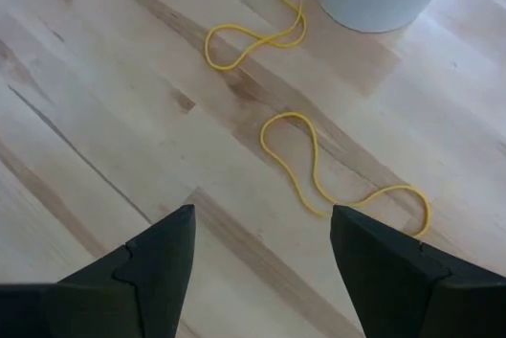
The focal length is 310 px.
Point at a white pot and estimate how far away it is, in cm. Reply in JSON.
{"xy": [369, 14], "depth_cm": 22.0}
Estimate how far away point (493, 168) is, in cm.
22.1
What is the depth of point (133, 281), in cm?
5.8
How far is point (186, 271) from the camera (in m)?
0.092
